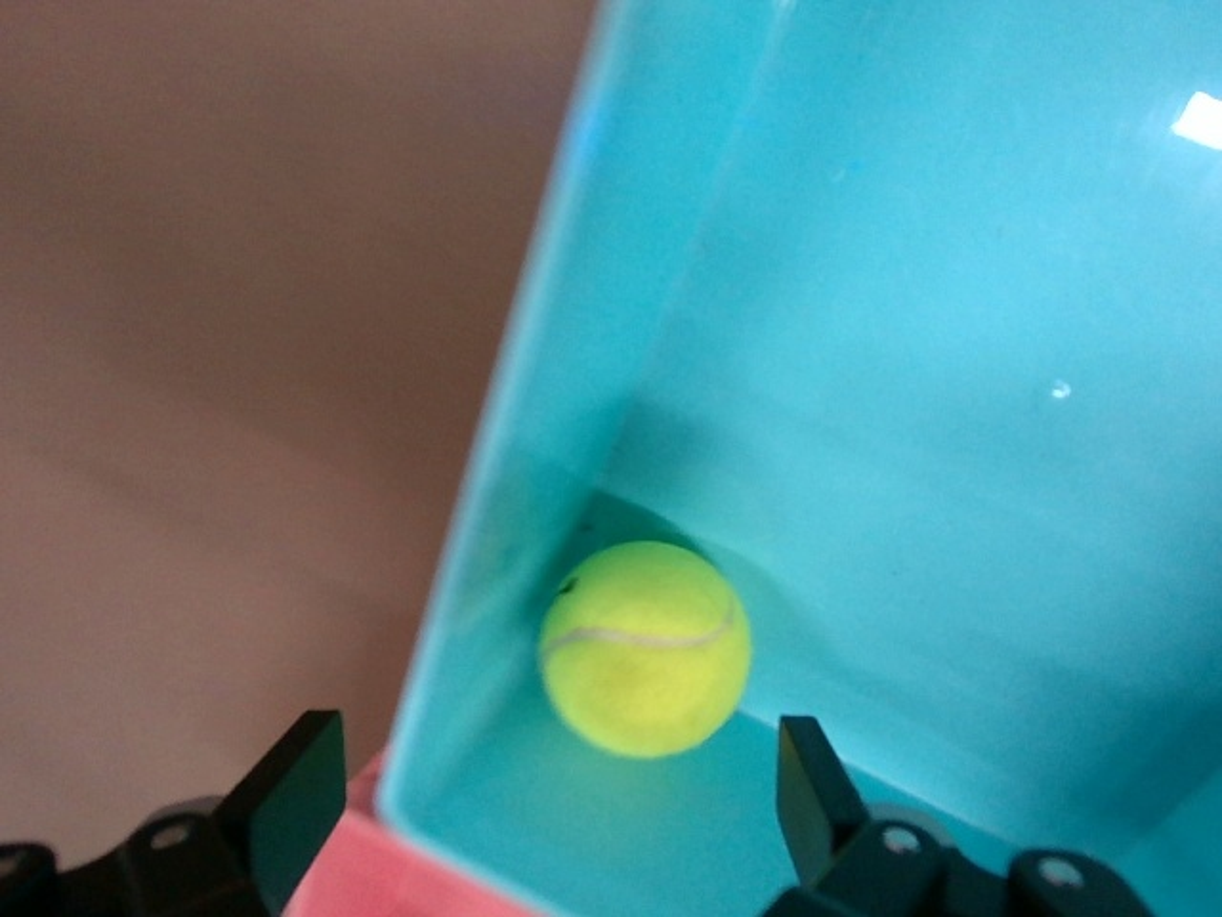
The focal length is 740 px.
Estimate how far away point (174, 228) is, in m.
0.284
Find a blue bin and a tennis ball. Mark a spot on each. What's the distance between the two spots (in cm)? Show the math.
Blue bin: at (867, 325), depth ≈ 23.1 cm
Tennis ball: at (646, 631), depth ≈ 23.6 cm
Gap in the image plane ≈ 11.9 cm
Depth gap = 23.6 - 23.1 = 0.5 cm
Distance = √(gap in the image plane² + depth gap²) = √(11.9² + 0.5²) = 11.9 cm
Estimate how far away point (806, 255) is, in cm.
22.8
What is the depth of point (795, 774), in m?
0.132
